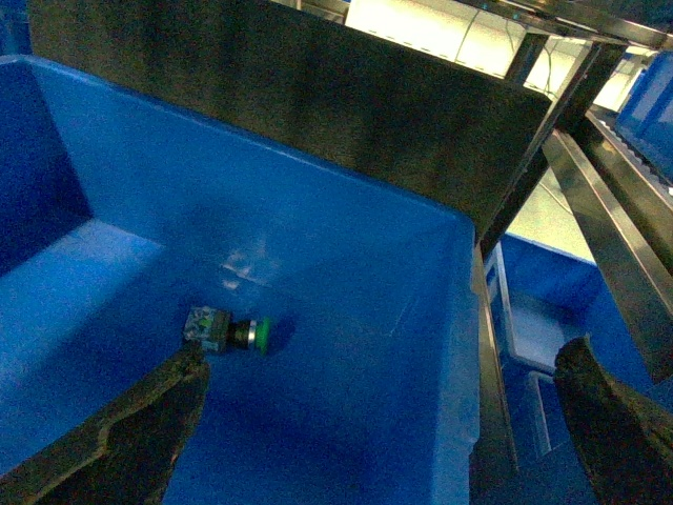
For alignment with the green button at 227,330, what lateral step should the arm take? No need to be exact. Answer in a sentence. Centering the tool tip on the green button at 227,330 calls for a sideways translation of 12 cm to the left.
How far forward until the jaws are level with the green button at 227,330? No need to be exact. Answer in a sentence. The approach-axis offset between the TCP and the green button at 227,330 is 23 cm.
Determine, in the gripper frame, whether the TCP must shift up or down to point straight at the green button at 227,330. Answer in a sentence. In the gripper's frame, pointing straight at the green button at 227,330 requires the gripper to move down.
